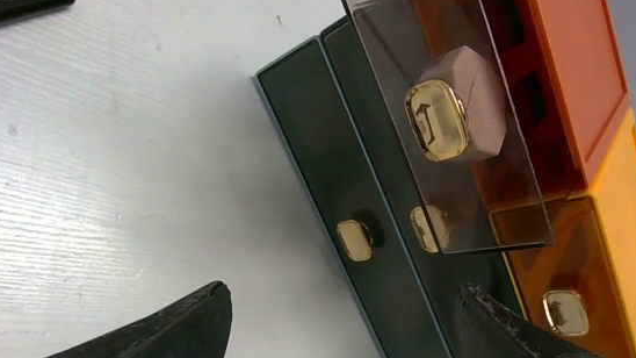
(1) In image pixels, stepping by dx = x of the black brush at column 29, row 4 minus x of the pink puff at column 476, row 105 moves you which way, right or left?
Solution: Left
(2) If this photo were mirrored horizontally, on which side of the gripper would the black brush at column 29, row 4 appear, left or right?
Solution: Right
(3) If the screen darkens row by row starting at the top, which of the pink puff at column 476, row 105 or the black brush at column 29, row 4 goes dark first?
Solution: The black brush
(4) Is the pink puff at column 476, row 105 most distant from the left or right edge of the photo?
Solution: Left
